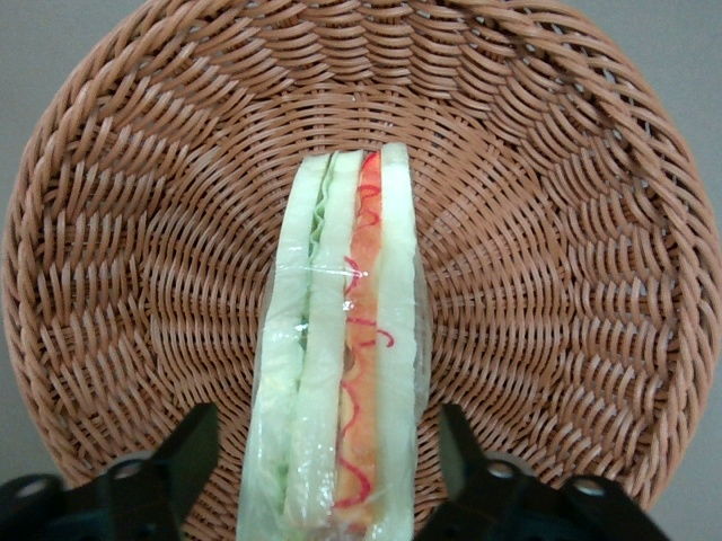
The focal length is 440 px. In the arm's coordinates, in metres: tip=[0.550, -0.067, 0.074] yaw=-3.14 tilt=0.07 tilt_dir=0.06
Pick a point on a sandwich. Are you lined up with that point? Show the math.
Sandwich: pixel (339, 361)
Spot straight below the gripper: (331, 416)
Gap right in the picture ≈ 0.007 m
Gap up in the picture ≈ 0.032 m
Picture right, in the arm's axes = (cos(yaw), sin(yaw)) = (cos(-3.14), sin(-3.14)) = (-1.000, -0.002)
Picture up, in the arm's axes = (-sin(yaw), cos(yaw)) = (0.002, -1.000)
Move = gap right * picture right + gap up * picture up = 0.007 * (-1.000, -0.002) + 0.032 * (0.002, -1.000) = (-0.007, -0.032) m
New position = tip + move = (0.550, -0.067) + (-0.007, -0.032) = (0.543, -0.099) m
Distance to move = sqrt((-0.007)^2 + (-0.032)^2) = 0.033 m
Lined up (within 0.02 m)? 0.033 >= 0.02, so no
